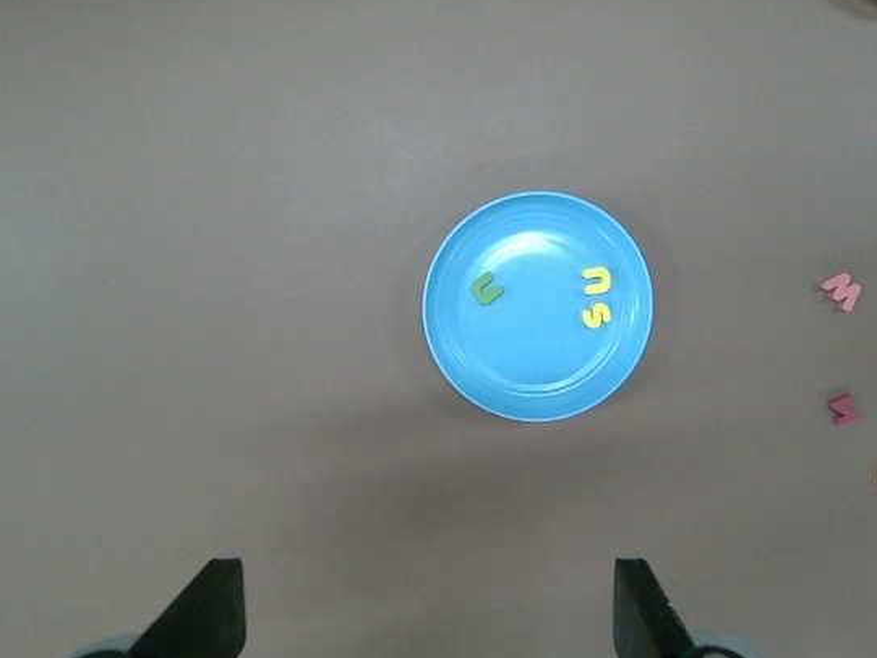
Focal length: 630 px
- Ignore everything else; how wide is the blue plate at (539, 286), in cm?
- Something like 19.6 cm.
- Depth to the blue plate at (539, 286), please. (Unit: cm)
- About 55.4 cm from the camera.
